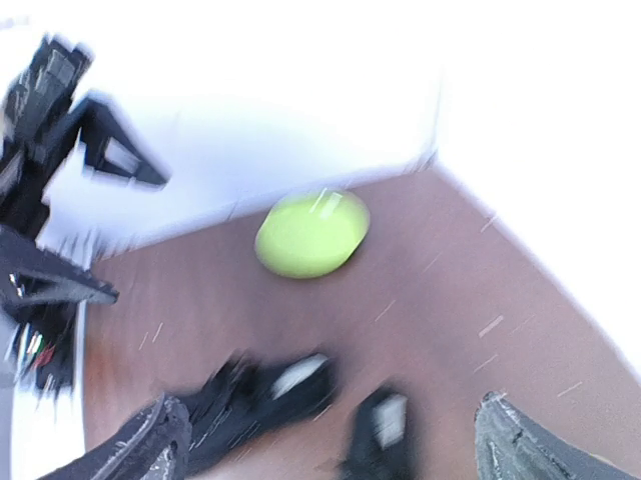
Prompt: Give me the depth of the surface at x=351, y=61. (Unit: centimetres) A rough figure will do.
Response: I'd estimate 54 cm.

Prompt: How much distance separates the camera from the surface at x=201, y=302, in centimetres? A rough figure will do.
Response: That's 43 cm.

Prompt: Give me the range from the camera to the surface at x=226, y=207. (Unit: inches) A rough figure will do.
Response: The depth is 23 in.

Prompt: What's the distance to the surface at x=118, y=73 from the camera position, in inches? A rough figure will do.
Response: Around 16 in.

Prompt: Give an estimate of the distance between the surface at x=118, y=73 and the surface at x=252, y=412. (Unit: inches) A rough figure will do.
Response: Roughly 19 in.

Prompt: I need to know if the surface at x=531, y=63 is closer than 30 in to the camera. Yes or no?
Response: Yes.

